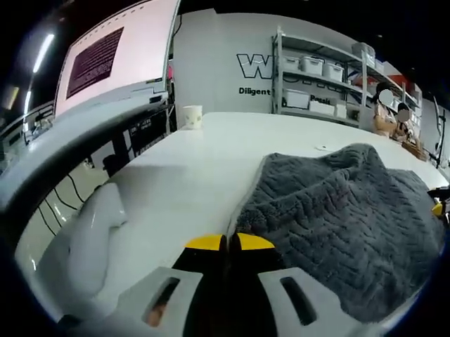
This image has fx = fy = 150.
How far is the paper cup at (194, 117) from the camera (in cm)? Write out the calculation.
Actual size ~ 6.4 cm
Edges: (184, 117), (202, 117)
Size in pixels = 202 - 184 = 18 px
Depth = focal length * actual size / size in pixels = 150 * 6.4 / 18 = 53.3 cm
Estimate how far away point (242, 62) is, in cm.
205.8
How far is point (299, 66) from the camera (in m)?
1.617
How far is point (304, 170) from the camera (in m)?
0.220
